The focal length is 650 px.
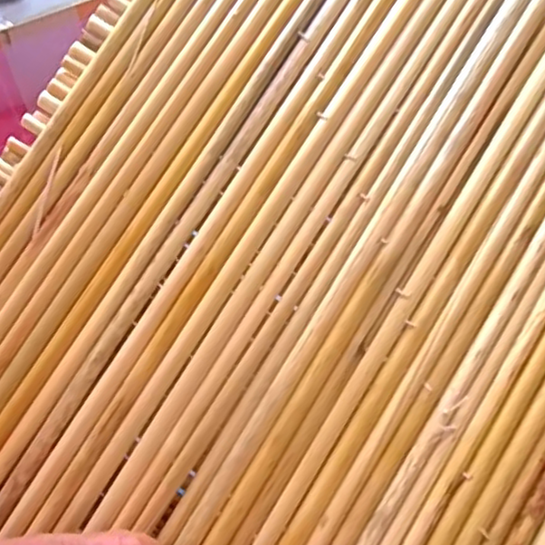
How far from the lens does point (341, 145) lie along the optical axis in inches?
12.41

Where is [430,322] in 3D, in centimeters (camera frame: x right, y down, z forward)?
(6.9, 2.2, 30.8)

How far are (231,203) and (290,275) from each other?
0.04 meters

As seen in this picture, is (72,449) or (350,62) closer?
(72,449)

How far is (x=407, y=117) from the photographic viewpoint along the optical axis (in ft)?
1.05

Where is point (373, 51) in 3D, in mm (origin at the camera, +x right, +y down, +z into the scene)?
(48, -108, 321)

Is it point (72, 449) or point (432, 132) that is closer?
point (72, 449)

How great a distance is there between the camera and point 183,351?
298 millimetres

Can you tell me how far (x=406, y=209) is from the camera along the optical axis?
313 mm

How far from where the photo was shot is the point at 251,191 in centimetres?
31.0

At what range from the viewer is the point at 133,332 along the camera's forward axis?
0.30 meters

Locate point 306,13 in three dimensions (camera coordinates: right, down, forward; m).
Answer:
(0.016, -0.128, 0.320)

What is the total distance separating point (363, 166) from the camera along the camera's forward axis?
1.036 feet

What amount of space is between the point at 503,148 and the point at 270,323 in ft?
0.45

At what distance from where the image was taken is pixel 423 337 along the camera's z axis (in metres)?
0.31

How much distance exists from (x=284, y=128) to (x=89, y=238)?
0.354 ft

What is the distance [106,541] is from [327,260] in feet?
0.50

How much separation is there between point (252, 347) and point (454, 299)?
0.09 metres

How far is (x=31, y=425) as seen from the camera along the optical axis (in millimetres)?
288

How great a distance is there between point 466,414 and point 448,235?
7.9 centimetres
